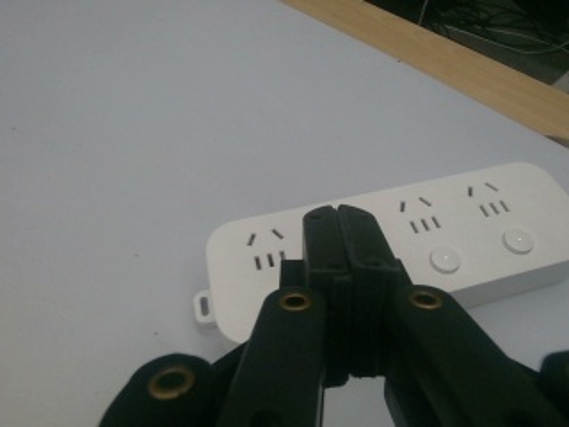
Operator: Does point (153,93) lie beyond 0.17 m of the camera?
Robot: yep
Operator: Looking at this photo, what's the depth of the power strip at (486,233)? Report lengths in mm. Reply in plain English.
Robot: Relative to the camera, the power strip at (486,233) sits at a depth of 199 mm.
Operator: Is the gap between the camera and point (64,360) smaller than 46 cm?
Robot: yep
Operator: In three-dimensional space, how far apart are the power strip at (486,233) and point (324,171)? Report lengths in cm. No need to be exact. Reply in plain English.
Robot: The segment joining the power strip at (486,233) and point (324,171) has a length of 11 cm.
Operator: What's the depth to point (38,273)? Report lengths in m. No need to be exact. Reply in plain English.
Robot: Seen from the camera, point (38,273) lies at a depth of 0.22 m.
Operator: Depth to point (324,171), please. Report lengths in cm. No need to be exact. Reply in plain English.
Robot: Seen from the camera, point (324,171) lies at a depth of 27 cm.
